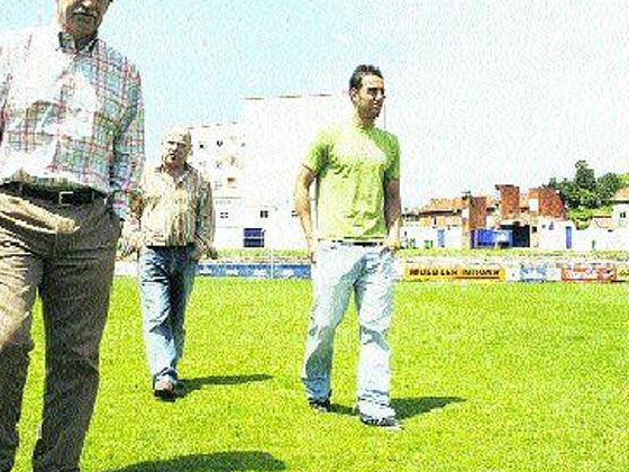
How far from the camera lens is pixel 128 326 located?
1294 cm

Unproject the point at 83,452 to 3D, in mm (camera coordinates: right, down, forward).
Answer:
(-1261, 1182, 4862)

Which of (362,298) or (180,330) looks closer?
(362,298)

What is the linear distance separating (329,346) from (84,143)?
9.36 feet

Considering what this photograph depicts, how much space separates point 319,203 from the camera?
6252mm

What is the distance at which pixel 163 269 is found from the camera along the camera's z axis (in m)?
7.23

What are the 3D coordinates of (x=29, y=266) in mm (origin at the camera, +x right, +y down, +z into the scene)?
(-1234, 134, 3848)

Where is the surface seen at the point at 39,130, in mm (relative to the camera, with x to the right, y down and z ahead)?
(-1195, -458, 3856)

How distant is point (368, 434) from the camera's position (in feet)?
17.8

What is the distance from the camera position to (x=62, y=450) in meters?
3.99

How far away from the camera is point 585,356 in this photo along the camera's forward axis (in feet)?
31.0

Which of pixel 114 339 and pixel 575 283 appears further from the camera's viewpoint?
pixel 575 283

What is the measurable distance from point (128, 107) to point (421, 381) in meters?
4.45

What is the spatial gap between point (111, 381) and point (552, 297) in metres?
16.2

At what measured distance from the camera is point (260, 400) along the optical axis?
21.9 feet

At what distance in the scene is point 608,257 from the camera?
55.0 m

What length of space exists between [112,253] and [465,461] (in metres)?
2.14

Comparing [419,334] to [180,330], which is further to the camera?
[419,334]

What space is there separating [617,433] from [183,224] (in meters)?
3.67

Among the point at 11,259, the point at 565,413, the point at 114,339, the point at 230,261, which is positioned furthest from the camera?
the point at 230,261

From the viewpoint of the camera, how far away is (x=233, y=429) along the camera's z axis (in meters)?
5.57

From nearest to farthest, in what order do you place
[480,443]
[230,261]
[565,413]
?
[480,443] < [565,413] < [230,261]

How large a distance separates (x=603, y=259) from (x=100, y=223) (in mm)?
51737
